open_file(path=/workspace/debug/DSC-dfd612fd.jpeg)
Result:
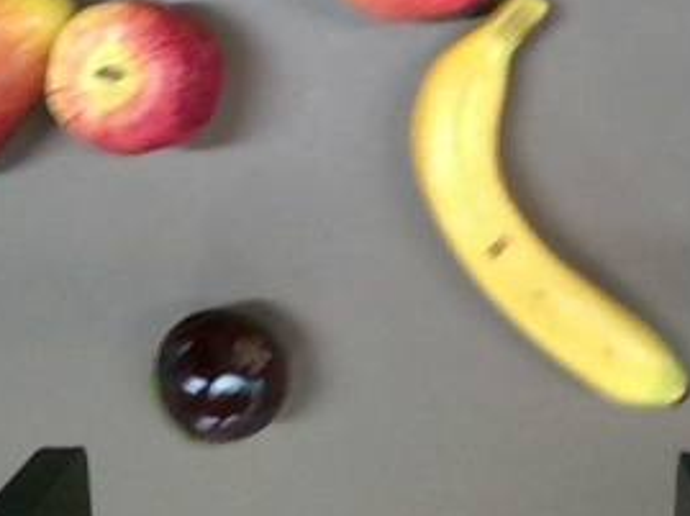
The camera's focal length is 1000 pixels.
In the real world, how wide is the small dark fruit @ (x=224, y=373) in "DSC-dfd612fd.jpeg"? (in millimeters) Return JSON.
{"value_mm": 56}
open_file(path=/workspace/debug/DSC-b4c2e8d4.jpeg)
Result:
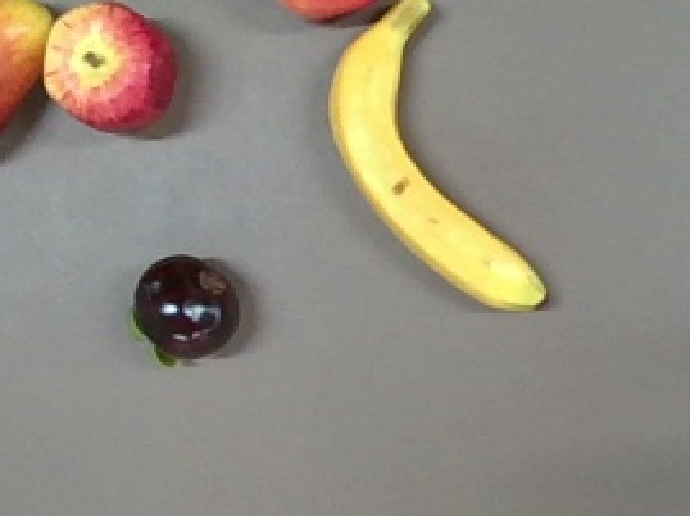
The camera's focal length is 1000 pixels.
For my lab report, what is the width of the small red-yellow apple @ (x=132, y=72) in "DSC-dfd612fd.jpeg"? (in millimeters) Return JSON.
{"value_mm": 73}
